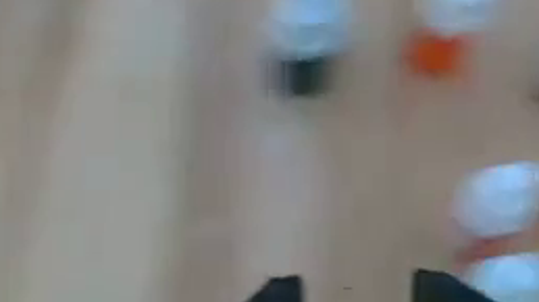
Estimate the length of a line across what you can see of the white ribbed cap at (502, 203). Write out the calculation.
Real span: about 1.8 cm
Edge pixels: (502, 165), (502, 234)
Span in the image = 234 - 165 = 69 px
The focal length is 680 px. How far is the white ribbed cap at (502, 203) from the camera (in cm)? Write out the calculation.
Distance from the camera = focal length * real span / span in the image = 680 * 1.8 / 69 = 17.7 cm
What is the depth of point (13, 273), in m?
0.189
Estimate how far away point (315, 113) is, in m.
0.215
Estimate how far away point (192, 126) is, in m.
0.210
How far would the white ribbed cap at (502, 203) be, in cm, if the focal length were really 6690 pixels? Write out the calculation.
Distance from the camera = focal length * real span / span in the image = 6690 * 1.8 / 69 = 174.5 cm
